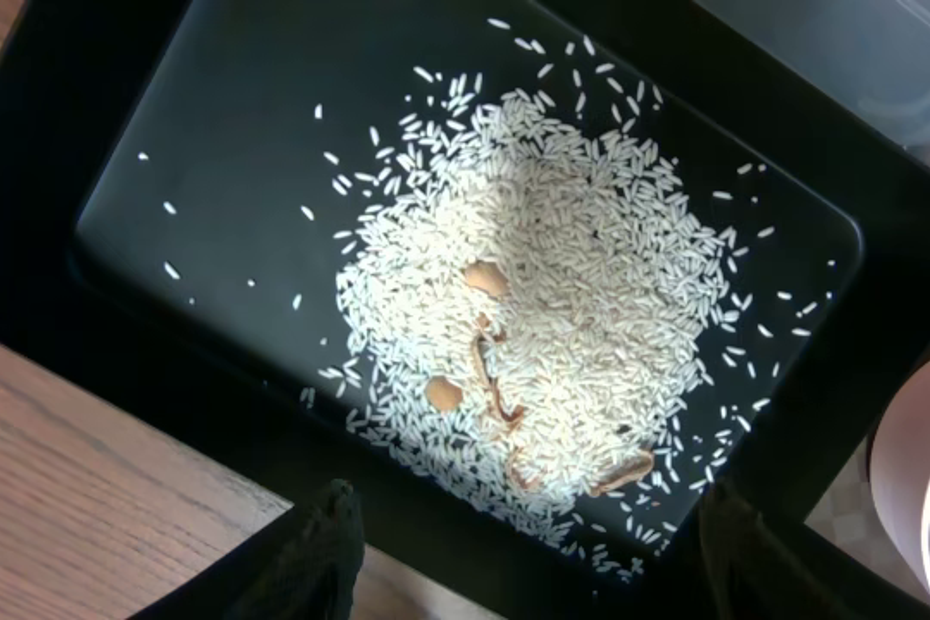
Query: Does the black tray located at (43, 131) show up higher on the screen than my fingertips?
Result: Yes
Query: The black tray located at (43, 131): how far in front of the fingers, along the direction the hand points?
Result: 4.1in
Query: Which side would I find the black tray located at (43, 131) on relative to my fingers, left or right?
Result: Left
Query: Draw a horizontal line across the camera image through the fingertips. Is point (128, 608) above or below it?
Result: Below
